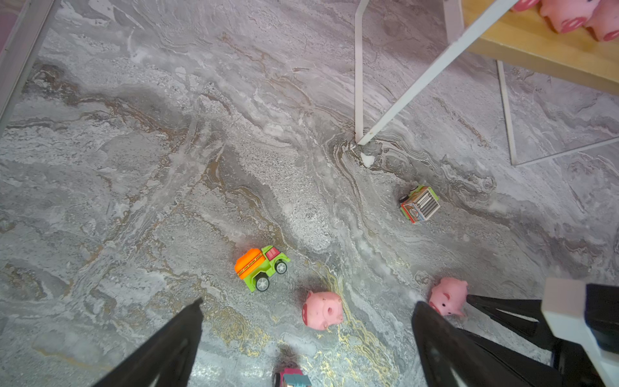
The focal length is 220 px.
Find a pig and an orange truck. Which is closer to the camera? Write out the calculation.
Pig: at (448, 297), depth ≈ 26.7 cm
Orange truck: at (259, 263), depth ≈ 21.3 cm
Depths: 21.3 < 26.7
Closer: orange truck
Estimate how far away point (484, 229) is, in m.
0.32
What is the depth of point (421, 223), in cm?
29.7
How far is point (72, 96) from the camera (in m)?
0.22
